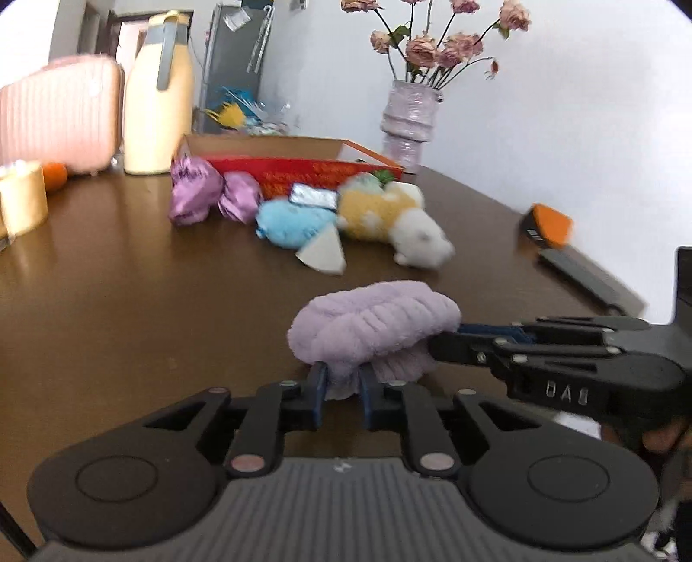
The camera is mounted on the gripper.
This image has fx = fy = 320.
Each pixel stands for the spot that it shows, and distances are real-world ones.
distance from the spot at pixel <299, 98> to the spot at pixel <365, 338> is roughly 2.121 metres
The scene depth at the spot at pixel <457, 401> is 0.086 metres.
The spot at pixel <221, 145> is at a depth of 0.518 metres.
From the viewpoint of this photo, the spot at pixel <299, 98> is 1.818 metres away.
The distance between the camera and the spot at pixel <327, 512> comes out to 0.046 metres.
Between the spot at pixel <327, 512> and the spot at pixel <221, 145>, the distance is 0.601 metres.
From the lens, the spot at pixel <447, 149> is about 0.888 metres away.
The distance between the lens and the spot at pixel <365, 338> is 0.139 metres.
